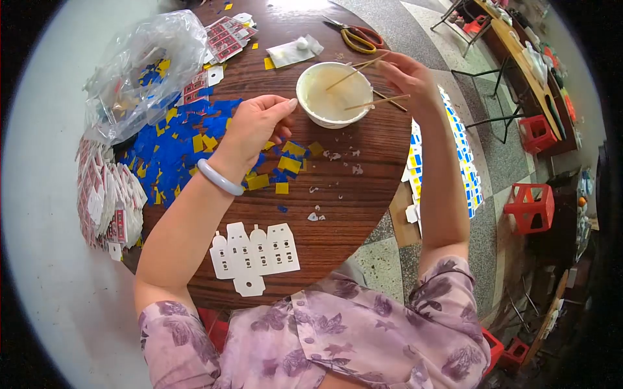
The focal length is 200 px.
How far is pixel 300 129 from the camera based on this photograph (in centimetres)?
33.3

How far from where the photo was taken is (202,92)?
343mm

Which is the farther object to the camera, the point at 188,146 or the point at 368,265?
the point at 368,265

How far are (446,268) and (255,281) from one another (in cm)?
31.0

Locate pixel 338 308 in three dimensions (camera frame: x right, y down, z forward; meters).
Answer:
(0.050, 0.187, 0.274)

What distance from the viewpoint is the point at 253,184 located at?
32.6cm

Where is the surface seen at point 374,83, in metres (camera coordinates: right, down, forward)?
(0.131, -0.208, 0.333)

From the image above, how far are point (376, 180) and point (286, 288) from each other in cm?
24.1

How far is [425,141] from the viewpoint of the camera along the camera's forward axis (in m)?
0.27

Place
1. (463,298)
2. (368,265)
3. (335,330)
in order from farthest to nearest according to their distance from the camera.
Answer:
(368,265), (335,330), (463,298)

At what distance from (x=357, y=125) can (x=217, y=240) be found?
0.32m

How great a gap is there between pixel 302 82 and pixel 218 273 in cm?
35.1

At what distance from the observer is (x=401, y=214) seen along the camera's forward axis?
575mm

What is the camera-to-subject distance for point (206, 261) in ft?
1.02

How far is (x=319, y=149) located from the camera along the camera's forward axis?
33.3 cm

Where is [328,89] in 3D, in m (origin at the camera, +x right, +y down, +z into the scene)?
(0.038, -0.183, 0.326)

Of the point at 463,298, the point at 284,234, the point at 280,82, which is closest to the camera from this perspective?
the point at 463,298

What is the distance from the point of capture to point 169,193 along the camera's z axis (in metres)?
0.32

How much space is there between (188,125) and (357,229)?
378 millimetres

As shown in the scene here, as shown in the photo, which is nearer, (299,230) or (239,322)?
(239,322)

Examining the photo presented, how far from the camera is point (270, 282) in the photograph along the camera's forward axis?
312 millimetres

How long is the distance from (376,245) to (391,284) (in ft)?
0.88

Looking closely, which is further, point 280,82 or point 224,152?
point 280,82
